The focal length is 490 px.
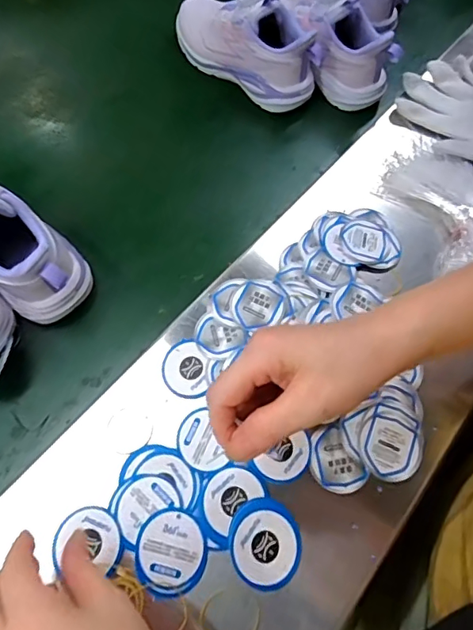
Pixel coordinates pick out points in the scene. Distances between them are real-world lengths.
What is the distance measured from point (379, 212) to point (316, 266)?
0.322ft

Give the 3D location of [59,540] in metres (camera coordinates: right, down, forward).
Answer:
(-0.124, 0.155, 0.373)

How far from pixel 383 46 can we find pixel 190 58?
0.244m

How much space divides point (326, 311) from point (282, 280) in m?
0.049

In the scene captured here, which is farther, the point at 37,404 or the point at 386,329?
the point at 37,404

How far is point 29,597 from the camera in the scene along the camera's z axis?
276mm

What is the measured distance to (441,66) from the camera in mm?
535

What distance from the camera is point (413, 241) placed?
479 mm

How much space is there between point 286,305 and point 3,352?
247 mm

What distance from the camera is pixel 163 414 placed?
40.9cm

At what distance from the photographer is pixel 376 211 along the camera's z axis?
18.98 inches

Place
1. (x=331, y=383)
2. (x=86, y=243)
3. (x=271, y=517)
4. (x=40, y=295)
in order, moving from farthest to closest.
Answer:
(x=86, y=243)
(x=40, y=295)
(x=271, y=517)
(x=331, y=383)

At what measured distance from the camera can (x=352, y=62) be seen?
51.1 cm

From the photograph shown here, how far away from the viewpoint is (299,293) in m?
0.437

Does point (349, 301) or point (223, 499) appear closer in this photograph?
point (223, 499)

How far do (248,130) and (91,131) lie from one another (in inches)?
7.35

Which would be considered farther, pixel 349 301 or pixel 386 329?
pixel 349 301

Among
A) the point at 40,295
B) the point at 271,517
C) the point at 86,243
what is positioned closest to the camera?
the point at 271,517

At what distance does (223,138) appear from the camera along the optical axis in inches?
22.05

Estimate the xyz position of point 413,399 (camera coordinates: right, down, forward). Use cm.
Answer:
(14.4, 6.5, 40.6)

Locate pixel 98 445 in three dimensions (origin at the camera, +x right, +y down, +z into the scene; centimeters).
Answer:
(-10.8, 9.9, 40.4)

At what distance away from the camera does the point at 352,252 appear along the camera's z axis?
17.92 inches

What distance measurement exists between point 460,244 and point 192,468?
30.4 centimetres
